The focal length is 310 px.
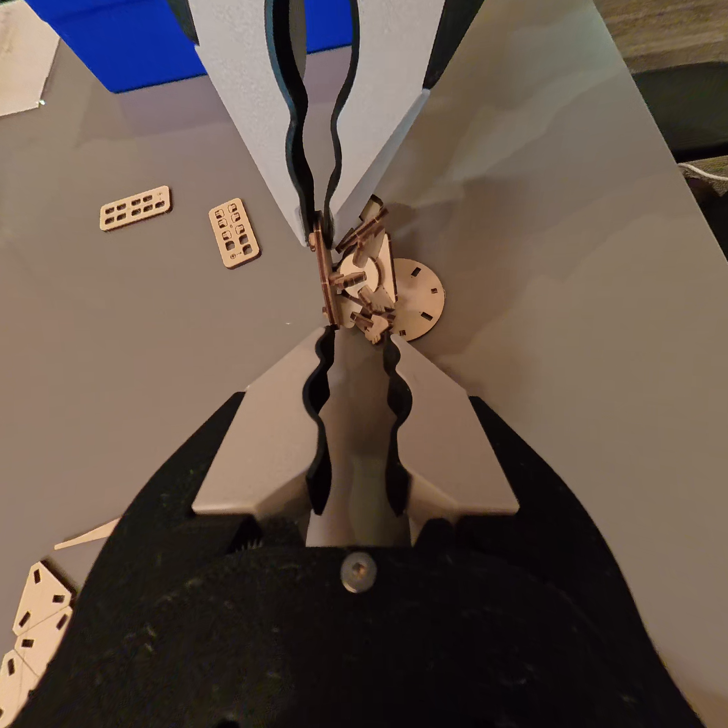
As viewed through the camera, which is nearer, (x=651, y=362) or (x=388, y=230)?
(x=651, y=362)

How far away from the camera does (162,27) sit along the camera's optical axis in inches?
9.30

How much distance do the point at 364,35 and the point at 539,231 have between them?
0.15m

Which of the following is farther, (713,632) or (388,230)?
(388,230)

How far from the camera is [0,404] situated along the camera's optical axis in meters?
0.19

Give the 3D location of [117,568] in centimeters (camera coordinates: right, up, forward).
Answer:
(-4.3, -3.6, 5.4)

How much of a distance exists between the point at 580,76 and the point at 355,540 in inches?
13.00

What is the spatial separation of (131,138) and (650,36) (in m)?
1.96

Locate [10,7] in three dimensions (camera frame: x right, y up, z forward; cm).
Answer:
(-41.2, 41.6, 35.6)

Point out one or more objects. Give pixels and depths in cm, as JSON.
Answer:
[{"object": "grey table", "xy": [118, 354], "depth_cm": 18.9}, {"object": "blue box", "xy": [118, 43], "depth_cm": 24.3}, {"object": "slotted wooden disc", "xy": [423, 303], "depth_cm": 17.3}]

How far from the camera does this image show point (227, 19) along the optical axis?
0.07 m

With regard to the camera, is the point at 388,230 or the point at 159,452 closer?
the point at 159,452

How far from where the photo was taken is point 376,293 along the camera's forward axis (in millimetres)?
128

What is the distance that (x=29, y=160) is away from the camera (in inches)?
10.33

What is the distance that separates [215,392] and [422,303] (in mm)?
127

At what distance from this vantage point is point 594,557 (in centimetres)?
5.6

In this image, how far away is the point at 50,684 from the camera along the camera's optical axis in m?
0.04

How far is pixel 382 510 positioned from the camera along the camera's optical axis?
0.470 ft
